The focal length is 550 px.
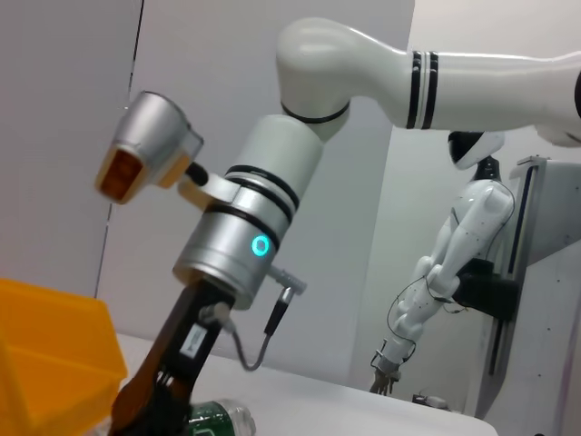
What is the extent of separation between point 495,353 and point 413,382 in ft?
1.87

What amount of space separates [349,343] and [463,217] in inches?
47.60

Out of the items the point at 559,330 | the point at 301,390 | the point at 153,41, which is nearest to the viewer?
the point at 301,390

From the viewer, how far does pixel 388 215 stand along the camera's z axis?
92.84 inches

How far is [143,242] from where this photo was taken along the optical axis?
0.83 meters

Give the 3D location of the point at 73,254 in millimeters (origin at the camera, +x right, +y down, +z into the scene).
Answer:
(-296, 48, 783)

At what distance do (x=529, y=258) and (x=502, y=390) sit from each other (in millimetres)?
449

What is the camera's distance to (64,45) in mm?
676

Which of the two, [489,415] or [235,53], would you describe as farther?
[489,415]

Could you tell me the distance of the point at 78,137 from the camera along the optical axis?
73.8cm

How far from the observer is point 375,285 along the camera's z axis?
7.802 ft

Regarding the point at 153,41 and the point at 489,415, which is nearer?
the point at 153,41

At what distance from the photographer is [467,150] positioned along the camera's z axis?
193.2 cm

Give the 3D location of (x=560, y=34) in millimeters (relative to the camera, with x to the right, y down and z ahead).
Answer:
(1101, -743, 2229)

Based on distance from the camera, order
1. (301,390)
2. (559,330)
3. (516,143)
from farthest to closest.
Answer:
(516,143)
(559,330)
(301,390)

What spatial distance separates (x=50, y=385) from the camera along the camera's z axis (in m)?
0.52

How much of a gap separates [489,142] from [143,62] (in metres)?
1.42

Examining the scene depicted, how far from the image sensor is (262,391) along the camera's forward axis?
68.6cm

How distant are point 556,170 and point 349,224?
130.7 centimetres

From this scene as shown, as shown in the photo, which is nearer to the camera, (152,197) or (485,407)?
(152,197)

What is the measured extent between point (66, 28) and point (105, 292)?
379 millimetres

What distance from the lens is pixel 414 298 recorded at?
6.100ft

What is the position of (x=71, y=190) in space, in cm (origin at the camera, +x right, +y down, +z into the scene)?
(-28.5, -4.1, 74.4)
